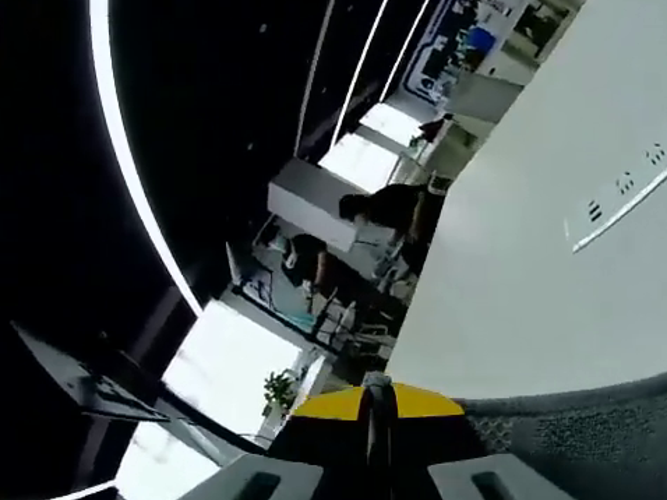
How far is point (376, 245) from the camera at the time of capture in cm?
324.8

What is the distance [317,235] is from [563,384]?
15.054 ft

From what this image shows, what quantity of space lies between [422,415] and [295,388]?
3.044 metres

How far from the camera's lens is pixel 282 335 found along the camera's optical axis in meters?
4.414

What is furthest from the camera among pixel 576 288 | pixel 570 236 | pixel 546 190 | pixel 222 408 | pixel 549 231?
pixel 222 408

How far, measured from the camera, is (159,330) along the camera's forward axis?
12.105 feet

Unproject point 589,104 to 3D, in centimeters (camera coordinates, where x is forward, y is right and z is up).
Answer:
(25.5, 34.8, 21.1)

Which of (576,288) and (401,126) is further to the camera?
(401,126)

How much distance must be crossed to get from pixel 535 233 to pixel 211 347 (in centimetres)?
465.7

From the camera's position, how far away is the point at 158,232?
231.5 cm

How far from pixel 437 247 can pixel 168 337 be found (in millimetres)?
4507

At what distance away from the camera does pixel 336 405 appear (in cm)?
8.7

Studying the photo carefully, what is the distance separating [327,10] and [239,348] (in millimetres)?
4927

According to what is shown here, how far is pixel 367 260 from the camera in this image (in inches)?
135.89

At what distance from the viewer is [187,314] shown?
422.5 cm

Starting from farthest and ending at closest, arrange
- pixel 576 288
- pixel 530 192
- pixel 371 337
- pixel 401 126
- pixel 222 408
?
pixel 401 126
pixel 222 408
pixel 371 337
pixel 530 192
pixel 576 288

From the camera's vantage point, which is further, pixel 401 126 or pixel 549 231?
pixel 401 126

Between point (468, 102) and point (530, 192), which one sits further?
point (468, 102)

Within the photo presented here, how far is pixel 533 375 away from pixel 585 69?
49.1cm

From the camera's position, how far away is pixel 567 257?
8.71 inches

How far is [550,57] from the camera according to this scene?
18.06 inches

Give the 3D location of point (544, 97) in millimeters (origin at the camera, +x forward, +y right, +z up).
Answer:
(429, 422, 322)

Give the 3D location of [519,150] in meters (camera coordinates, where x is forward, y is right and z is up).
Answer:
(0.467, 0.356, 0.199)
